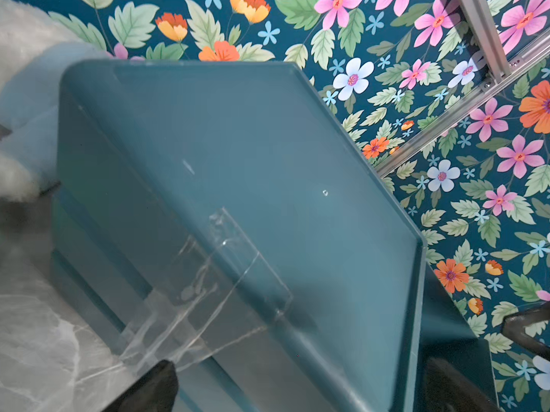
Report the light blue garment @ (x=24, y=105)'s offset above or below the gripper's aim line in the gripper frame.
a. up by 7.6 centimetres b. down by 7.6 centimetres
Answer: a
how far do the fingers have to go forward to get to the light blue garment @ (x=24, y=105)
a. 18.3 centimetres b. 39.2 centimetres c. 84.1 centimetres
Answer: a
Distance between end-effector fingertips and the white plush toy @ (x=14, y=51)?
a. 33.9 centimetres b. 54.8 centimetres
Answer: a
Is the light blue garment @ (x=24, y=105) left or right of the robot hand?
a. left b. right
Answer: a
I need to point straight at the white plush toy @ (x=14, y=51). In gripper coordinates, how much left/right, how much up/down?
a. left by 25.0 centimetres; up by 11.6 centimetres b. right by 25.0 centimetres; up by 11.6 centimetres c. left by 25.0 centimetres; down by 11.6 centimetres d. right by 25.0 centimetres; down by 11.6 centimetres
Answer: a
